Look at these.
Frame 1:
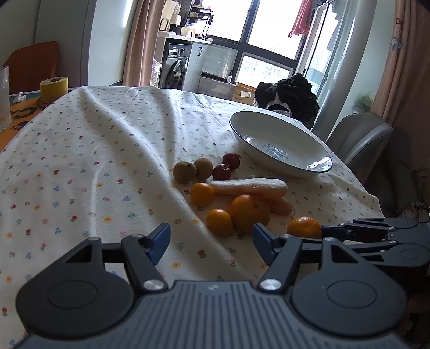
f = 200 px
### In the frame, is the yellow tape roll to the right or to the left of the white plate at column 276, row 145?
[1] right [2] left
[2] left

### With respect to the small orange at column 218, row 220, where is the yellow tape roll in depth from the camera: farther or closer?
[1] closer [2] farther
[2] farther

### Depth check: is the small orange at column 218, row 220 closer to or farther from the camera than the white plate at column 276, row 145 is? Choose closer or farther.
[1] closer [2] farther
[1] closer

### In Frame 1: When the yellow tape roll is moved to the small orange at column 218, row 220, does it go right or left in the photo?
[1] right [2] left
[1] right

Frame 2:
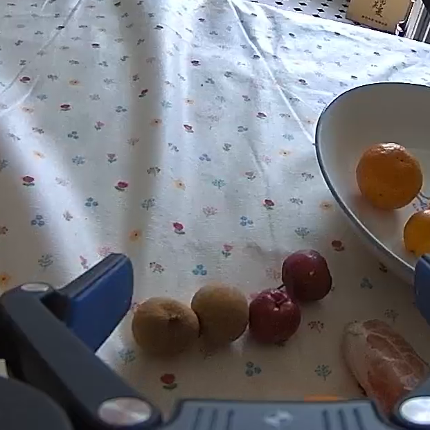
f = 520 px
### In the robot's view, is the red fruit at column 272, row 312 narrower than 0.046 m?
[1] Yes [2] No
[1] Yes

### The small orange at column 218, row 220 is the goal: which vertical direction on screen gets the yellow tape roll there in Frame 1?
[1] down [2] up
[1] down

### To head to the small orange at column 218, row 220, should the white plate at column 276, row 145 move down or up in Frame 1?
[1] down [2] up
[1] down

